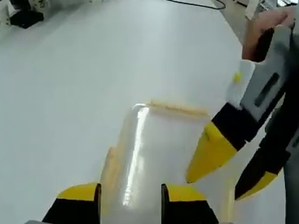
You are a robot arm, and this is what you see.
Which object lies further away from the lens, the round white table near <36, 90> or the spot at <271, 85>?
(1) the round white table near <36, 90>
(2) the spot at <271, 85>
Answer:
(1)
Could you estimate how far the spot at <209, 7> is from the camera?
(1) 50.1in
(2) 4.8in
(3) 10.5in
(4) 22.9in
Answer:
(4)
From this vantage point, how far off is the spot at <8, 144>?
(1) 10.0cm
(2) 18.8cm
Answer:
(2)
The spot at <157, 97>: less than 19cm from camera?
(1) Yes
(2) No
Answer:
(2)
